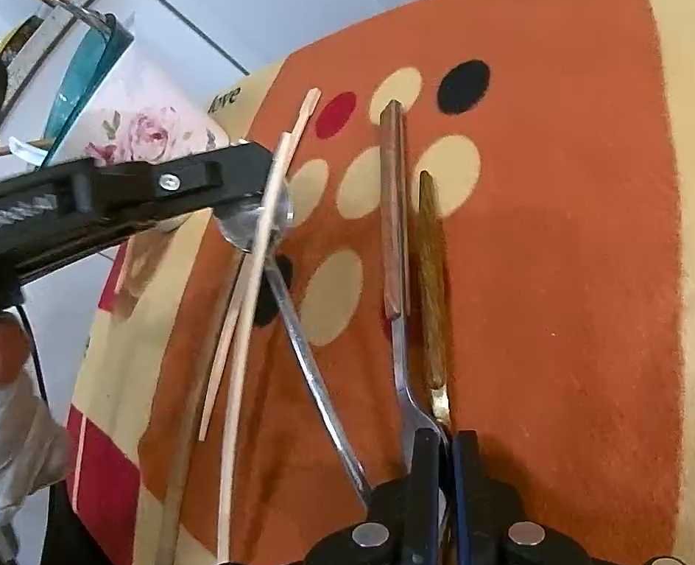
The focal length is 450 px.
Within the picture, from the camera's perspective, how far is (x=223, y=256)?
253mm

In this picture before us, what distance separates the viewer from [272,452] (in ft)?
0.552

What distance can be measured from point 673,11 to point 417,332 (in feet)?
0.594

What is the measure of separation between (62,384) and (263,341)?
0.629 metres

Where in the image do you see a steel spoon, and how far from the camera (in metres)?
(245,226), 0.164 metres

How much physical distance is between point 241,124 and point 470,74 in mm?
193

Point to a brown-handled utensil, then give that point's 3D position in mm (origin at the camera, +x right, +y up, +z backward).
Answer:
(394,212), at (17, 27, -171)

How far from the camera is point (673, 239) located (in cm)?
10.6

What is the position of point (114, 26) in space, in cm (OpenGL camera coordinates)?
(-16.1, 16.9, -23.7)

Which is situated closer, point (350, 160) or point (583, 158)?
point (583, 158)

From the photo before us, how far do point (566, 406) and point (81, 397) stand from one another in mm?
376

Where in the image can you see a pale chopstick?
[255,278]

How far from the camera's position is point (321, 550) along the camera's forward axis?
0.072 meters

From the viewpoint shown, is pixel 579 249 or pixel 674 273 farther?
pixel 579 249

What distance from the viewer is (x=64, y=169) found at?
9.8 cm

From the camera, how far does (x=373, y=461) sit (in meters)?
0.139

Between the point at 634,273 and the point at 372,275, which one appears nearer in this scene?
the point at 634,273

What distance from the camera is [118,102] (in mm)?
239

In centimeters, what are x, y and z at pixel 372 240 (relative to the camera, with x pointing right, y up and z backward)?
(1.0, 1.7, -18.1)

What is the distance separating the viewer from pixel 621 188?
123 millimetres
